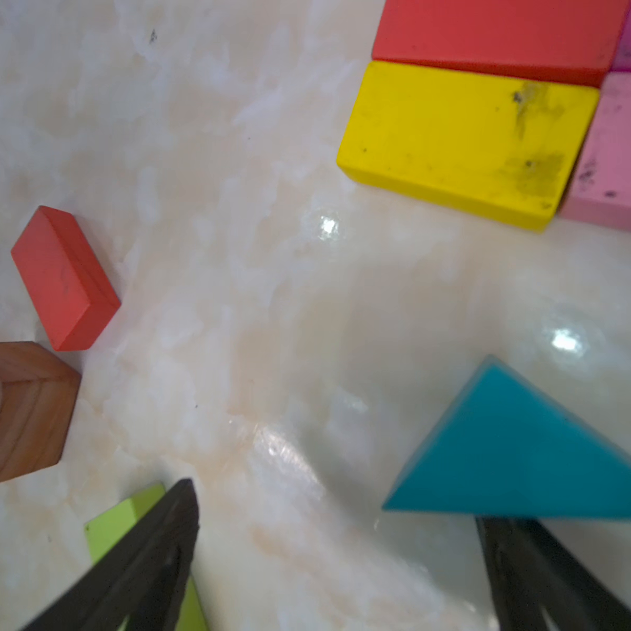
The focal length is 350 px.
### Is the brown triangle @ (18, 409) leftward or rightward of the gripper? Reply in plain English.
The brown triangle @ (18, 409)? left.

### How far must the jaws travel forward to reach the level of the brown triangle @ (18, 409)? Reply in plain English.
Still 49 mm.

